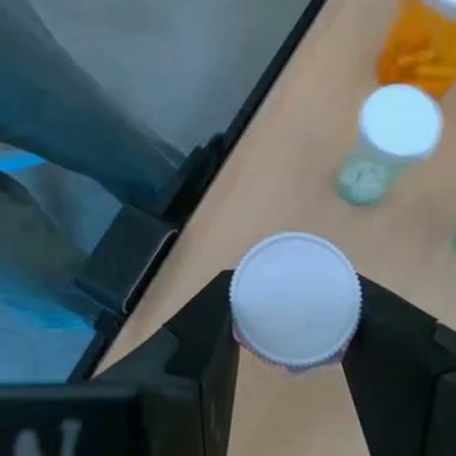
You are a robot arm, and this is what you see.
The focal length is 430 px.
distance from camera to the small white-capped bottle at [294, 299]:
8 centimetres.
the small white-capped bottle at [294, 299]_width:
3 centimetres.
